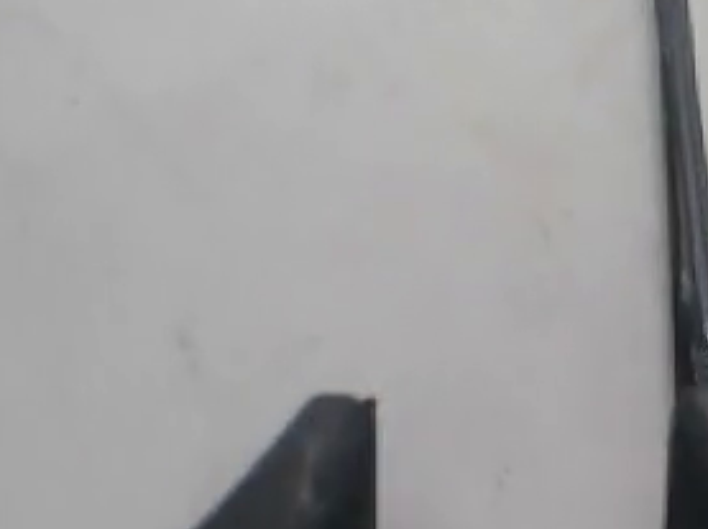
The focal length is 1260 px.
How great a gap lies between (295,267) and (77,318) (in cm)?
2.6

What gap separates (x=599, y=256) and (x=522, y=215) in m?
0.011

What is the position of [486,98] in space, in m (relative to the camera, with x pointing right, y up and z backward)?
(0.016, 0.020, -0.150)

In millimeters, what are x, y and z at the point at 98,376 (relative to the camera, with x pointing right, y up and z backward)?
(-30, -13, -158)

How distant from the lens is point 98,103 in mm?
155

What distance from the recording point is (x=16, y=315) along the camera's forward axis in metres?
0.158

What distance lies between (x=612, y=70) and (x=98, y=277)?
66 mm

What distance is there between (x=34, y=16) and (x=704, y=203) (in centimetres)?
8.3

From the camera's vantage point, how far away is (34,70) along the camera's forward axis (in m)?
0.156

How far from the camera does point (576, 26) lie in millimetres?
148

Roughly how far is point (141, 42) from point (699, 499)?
8.8 centimetres

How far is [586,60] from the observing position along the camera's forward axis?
149 mm

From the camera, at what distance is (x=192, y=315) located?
156 mm

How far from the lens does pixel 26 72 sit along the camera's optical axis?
15.6cm

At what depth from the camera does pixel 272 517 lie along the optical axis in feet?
0.310

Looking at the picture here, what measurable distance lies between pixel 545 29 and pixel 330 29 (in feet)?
0.085

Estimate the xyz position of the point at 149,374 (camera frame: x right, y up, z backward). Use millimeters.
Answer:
(-24, -13, -157)

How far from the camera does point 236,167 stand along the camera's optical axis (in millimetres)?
154
